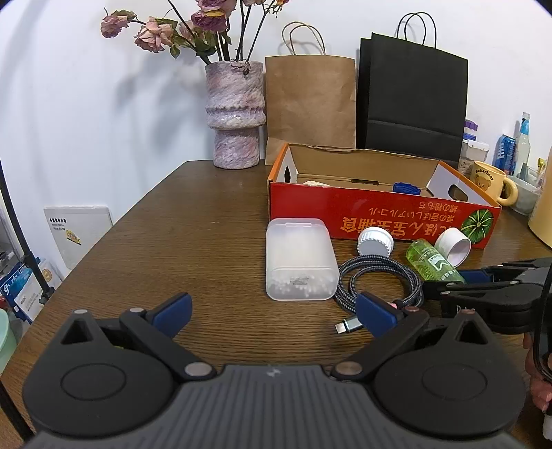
How far off is the spot at pixel column 157, row 48 from whoever took this picture in mm? No need to be exact. 339 millimetres
What is the distance between the camera and the spot at pixel column 199, row 15 in mm? No need to be exact. 309 millimetres
the spot at pixel column 413, row 196 vs the spot at pixel column 194, row 204, which is further away the spot at pixel column 194, row 204
Distance of the spot at pixel column 258, row 253 from the lens in mm? No need to be exact. 290 millimetres
Looking at this photo, is the spot at pixel column 99, row 54 farther from the camera than the spot at pixel column 209, row 346? yep
Find the distance between the spot at pixel column 194, row 204 and the spot at pixel column 258, row 253. Give it in mm. No need to be exact. 172 millimetres
Find the real distance, not the image one, between the spot at pixel column 413, row 196 and the spot at pixel column 99, row 54. Give it in mm. No need to be exact. 863 millimetres
